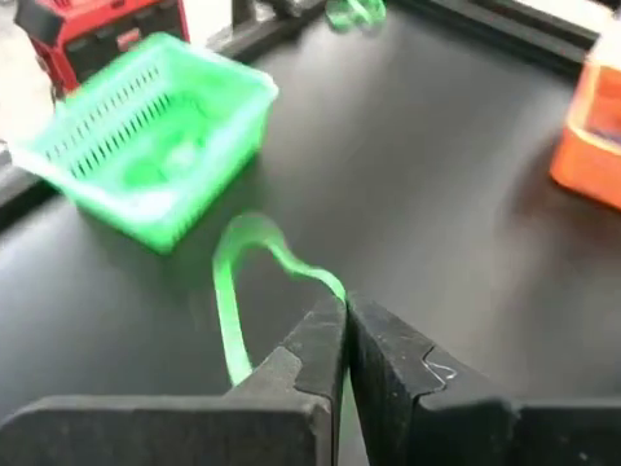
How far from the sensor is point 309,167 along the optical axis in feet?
1.135

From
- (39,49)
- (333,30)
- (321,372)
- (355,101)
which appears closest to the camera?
(321,372)

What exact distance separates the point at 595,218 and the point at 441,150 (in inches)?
5.13

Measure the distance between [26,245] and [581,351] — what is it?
0.382 m

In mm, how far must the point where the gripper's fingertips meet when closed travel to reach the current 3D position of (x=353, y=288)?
178

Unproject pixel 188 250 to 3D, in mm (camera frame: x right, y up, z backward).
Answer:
(-87, -12, -297)

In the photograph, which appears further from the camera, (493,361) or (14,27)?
(14,27)

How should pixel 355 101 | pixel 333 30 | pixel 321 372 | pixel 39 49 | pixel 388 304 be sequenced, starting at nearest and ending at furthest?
pixel 321 372, pixel 388 304, pixel 355 101, pixel 333 30, pixel 39 49

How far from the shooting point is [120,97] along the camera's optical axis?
0.320m

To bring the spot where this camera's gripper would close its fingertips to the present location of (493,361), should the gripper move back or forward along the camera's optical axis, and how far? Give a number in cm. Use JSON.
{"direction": "forward", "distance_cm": 15.1}

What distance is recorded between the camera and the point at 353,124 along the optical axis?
0.376 meters

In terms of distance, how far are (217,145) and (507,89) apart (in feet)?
0.978

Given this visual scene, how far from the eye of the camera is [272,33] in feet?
1.422

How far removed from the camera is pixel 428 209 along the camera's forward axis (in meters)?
0.326

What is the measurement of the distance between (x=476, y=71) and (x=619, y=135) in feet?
0.466

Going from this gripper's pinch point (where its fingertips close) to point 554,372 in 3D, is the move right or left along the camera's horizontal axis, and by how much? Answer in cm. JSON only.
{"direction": "right", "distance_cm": 14.2}

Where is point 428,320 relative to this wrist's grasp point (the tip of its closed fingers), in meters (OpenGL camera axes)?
(0.068, -0.037, -0.165)

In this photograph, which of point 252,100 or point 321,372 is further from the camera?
point 252,100

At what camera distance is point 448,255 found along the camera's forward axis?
30.3 centimetres

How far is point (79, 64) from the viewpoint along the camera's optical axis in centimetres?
135.1

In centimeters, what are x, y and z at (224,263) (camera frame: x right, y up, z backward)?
(-6.0, -2.1, -29.2)

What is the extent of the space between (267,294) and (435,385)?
22.6 centimetres

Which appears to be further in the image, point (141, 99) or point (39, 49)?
point (39, 49)

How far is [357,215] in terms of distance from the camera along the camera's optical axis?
32.0cm

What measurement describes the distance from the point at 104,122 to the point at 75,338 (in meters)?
0.157

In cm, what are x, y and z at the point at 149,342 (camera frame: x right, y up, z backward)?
(-10.0, -6.8, -25.8)

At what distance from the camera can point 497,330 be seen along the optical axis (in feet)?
0.893
